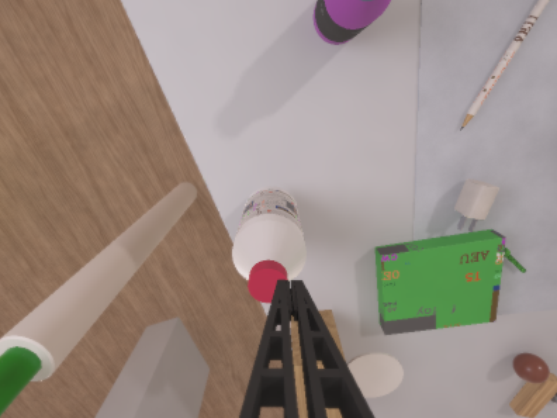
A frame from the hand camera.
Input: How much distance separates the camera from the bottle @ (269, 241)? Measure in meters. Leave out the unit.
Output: 0.241
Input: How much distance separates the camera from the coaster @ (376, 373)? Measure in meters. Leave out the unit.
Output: 0.455
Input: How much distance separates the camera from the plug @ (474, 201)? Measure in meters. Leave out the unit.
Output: 0.335
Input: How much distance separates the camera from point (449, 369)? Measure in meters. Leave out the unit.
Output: 0.459
